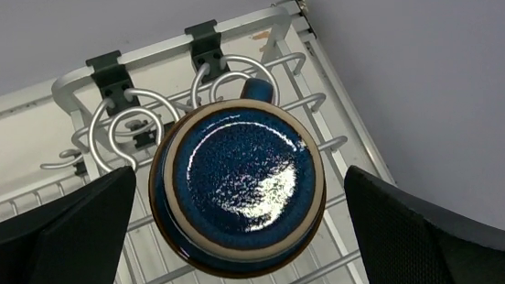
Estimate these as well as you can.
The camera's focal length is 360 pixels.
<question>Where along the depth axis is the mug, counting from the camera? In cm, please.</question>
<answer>11.7</answer>
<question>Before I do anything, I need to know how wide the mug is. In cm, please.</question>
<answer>6.0</answer>
